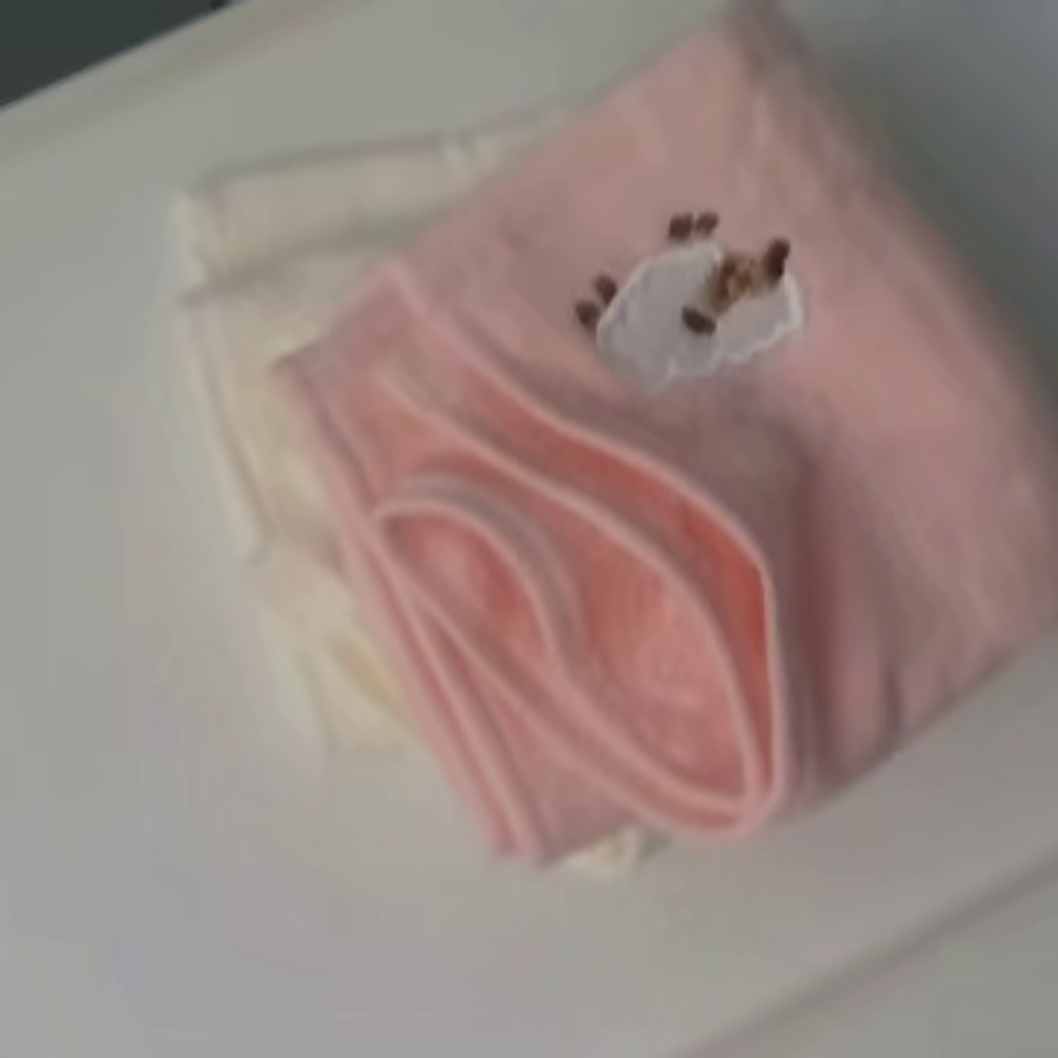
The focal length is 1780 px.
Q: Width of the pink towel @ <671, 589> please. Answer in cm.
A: 12.5
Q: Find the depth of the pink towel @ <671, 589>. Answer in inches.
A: 12.6
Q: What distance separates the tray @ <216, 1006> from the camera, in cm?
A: 38.1
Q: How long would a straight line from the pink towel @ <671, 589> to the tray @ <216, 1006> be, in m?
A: 0.135
